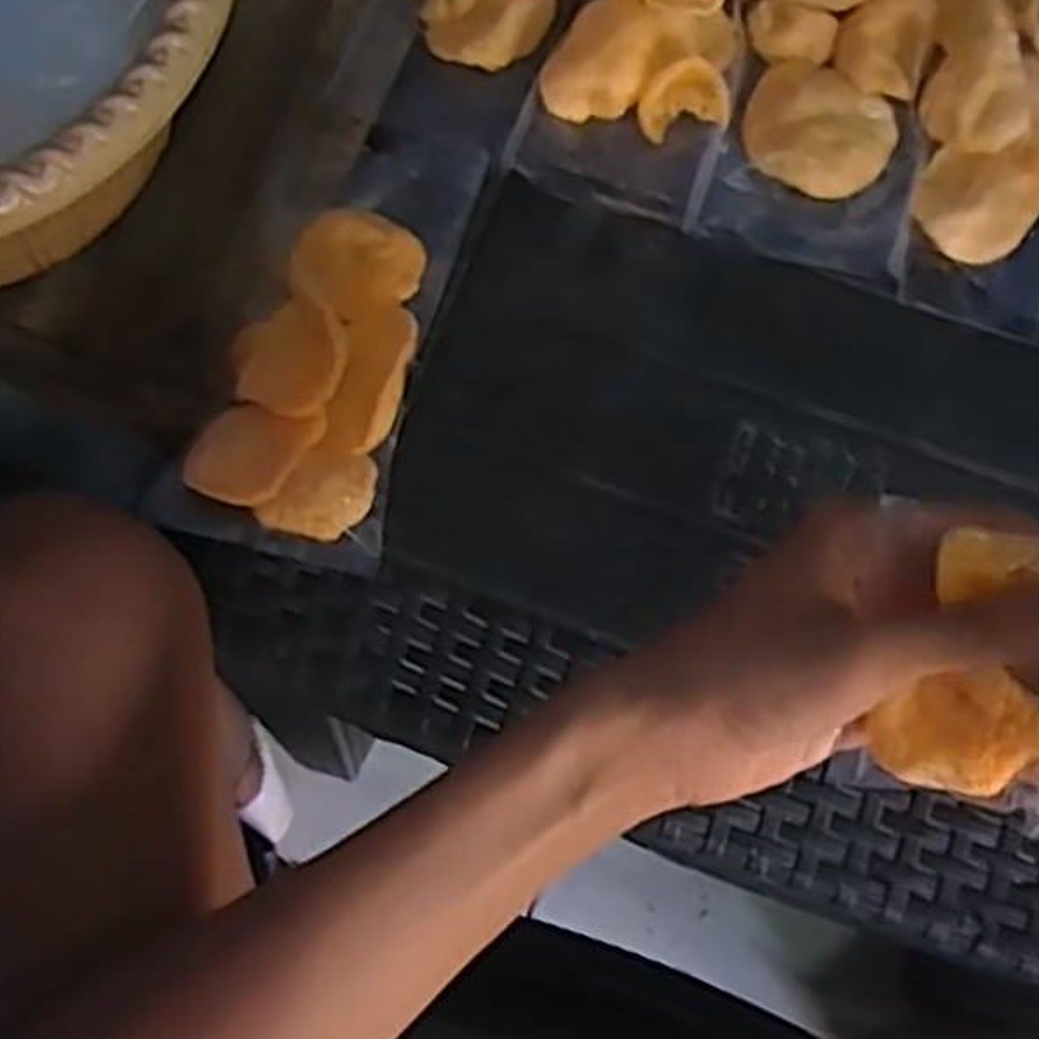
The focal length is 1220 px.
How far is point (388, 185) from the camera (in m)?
0.509
